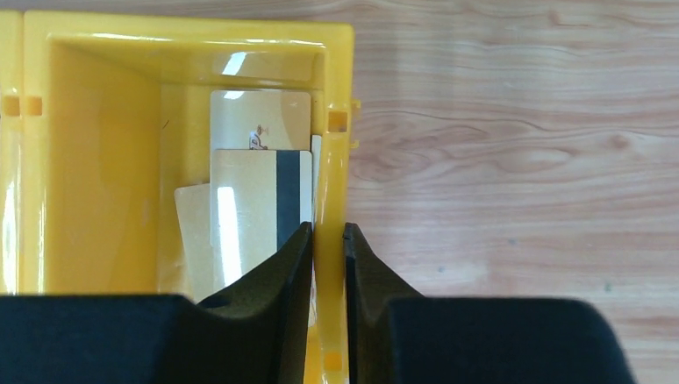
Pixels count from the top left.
Q1. Can you tell how far pixel (446, 244) is from the camera?
A1. about 22.6 centimeters

Q2. Can you tell how far pixel (487, 134) is from the camera?
A2. about 22.0 centimeters

Q3. Can you tell how far pixel (260, 254) is from the camera?
A3. about 16.5 centimeters

Q4. Can you tell how far pixel (99, 226) is from the camera?
A4. about 16.2 centimeters

Q5. Can you tell how far pixel (553, 210) is from the camera?
A5. about 22.4 centimeters

Q6. Can you tell how far pixel (641, 133) is from the camera?
A6. about 21.9 centimeters

